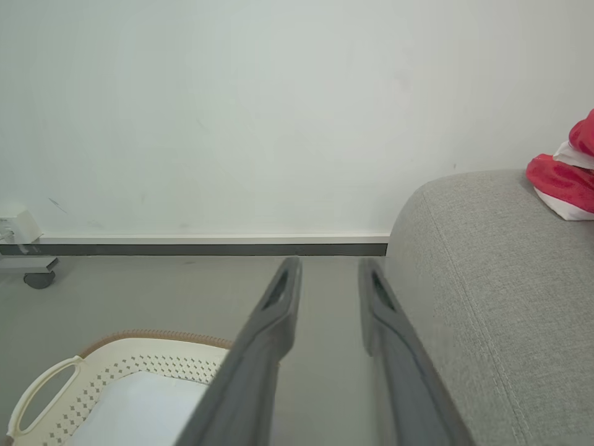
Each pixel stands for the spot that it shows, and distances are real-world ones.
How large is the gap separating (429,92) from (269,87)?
31.8 centimetres

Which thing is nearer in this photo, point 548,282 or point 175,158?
point 548,282

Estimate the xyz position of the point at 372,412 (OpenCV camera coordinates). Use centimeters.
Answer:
(12.1, 31.2, 46.1)

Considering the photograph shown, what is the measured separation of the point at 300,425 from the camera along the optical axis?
18.50 inches

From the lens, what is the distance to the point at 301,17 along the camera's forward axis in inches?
22.22

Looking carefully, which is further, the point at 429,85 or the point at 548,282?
the point at 429,85

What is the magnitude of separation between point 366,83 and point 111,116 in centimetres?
56.0

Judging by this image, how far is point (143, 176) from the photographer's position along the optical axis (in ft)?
2.595

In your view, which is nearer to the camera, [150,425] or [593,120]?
[593,120]

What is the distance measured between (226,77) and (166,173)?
28.2 cm

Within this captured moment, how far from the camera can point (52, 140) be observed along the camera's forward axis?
2.543 feet

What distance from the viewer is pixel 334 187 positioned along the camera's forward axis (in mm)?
725

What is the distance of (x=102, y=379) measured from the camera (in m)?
0.480

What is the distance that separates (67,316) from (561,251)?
0.958 metres

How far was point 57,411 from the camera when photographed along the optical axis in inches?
16.39

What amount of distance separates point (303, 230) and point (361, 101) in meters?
0.343

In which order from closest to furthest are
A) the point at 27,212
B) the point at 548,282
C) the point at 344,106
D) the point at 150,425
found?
the point at 548,282 < the point at 150,425 < the point at 344,106 < the point at 27,212

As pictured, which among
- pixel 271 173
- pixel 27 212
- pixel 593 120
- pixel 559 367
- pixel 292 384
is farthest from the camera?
pixel 27 212

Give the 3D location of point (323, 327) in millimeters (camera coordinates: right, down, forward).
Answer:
(54, 226, 631)

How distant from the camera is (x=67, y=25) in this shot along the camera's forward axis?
2.084ft

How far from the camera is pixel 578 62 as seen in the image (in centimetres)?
51.0

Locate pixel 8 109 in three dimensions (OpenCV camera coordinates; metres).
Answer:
(-0.660, -0.260, 0.749)

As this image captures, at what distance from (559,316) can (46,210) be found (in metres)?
1.135
